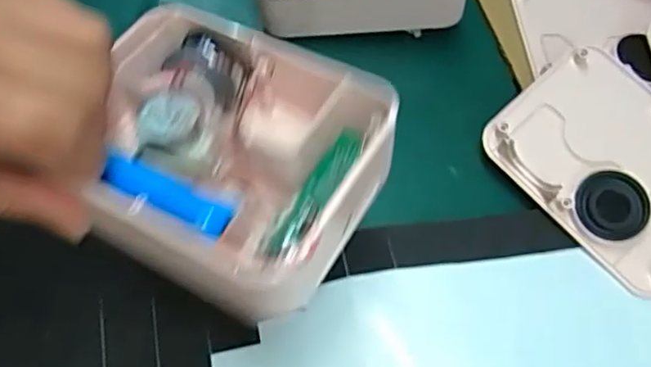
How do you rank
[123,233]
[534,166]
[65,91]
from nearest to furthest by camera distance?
[65,91]
[123,233]
[534,166]

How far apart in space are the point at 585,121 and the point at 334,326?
0.182 metres

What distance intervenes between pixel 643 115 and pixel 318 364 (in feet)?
0.745

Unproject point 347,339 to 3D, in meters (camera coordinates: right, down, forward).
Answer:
(0.011, 0.075, 0.310)

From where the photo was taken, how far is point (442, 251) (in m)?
0.328

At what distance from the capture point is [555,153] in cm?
34.9

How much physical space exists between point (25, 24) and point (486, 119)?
0.808 feet

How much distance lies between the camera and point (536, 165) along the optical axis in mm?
342

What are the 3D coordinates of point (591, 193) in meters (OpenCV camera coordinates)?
(0.143, 0.006, 0.334)

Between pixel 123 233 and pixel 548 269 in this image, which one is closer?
pixel 123 233

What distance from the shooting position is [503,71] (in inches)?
15.31

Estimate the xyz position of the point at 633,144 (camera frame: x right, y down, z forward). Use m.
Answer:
(0.173, -0.022, 0.348)

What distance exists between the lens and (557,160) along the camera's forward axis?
0.347 metres

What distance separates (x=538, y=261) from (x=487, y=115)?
3.56 inches

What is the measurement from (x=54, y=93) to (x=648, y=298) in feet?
0.961

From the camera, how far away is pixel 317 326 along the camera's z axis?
31.3cm

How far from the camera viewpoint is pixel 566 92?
35.8cm

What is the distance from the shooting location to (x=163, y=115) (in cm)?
26.0

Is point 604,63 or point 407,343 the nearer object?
point 407,343

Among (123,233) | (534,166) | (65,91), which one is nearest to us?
(65,91)

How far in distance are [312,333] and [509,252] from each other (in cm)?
11.1

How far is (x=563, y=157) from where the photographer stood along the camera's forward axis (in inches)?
13.73
